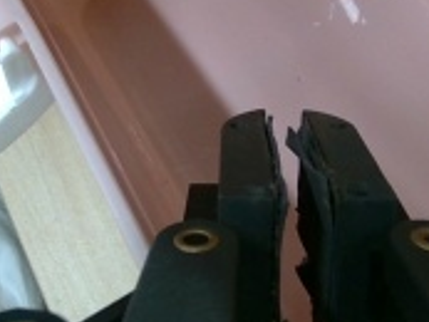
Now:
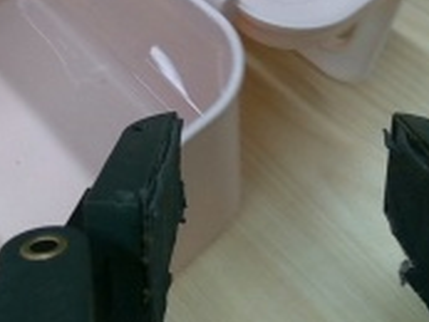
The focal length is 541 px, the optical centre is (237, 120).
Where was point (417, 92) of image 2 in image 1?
out of view
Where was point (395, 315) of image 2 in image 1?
out of view
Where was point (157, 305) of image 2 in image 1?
on the gripper
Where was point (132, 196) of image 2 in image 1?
on the gripper
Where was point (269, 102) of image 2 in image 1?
out of view
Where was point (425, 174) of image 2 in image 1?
on the gripper
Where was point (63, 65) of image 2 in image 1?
out of view
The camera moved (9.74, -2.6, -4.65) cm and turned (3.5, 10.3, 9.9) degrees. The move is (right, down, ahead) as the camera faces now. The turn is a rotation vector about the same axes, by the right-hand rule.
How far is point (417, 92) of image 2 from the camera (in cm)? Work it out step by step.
In image 1: out of view, so can't triangulate
Estimated depth ≈ 30.3 cm
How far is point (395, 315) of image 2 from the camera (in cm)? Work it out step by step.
In image 1: out of view, so can't triangulate
Estimated depth ≈ 24.8 cm
